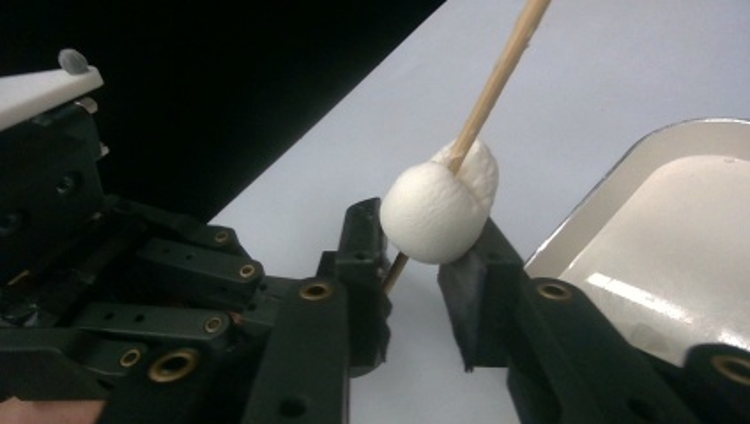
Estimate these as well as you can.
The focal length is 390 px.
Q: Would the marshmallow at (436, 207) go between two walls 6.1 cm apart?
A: yes
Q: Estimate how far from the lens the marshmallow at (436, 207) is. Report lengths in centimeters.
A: 7.6 cm
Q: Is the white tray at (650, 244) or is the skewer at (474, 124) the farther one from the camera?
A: the white tray
